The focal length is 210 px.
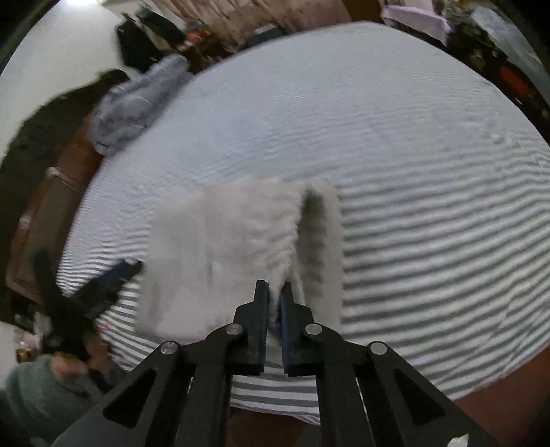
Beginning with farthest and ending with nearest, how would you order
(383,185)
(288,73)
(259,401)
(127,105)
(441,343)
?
(127,105), (288,73), (383,185), (259,401), (441,343)

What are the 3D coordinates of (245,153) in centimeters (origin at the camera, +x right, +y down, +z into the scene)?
(-5.8, -15.2, 38.1)

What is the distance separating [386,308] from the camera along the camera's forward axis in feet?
0.61

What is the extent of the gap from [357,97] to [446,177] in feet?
0.85

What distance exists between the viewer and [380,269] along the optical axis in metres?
0.21

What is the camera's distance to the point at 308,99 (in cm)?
40.3

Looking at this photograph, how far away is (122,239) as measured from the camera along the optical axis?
1.420ft

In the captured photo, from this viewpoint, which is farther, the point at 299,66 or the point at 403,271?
the point at 299,66

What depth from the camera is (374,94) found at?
1.127 ft

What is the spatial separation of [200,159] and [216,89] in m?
0.49

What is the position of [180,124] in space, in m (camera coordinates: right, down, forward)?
(-0.337, -0.387, 0.627)

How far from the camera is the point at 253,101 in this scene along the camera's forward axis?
49.3 centimetres

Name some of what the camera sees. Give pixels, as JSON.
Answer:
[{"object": "pants", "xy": [223, 248]}]

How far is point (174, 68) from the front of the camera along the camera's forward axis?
0.97m

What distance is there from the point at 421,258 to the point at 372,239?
0.206 ft

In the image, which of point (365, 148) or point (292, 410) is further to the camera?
point (365, 148)

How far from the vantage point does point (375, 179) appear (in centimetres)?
25.7

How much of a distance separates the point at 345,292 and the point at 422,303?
0.09m
